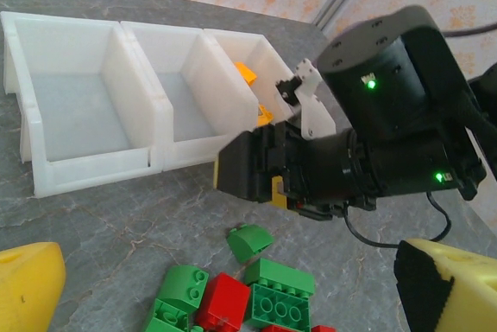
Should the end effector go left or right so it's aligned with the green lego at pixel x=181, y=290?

Left

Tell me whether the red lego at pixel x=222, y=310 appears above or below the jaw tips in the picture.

Below

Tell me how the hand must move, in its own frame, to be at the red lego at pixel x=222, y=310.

0.4 cm left, 18.8 cm down, 12.2 cm forward

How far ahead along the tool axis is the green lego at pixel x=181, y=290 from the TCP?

Roughly 12.9 cm

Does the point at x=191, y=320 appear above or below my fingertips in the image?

Below

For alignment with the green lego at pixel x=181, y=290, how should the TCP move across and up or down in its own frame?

3.8 cm left, 17.2 cm down

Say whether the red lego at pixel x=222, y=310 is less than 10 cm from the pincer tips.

No

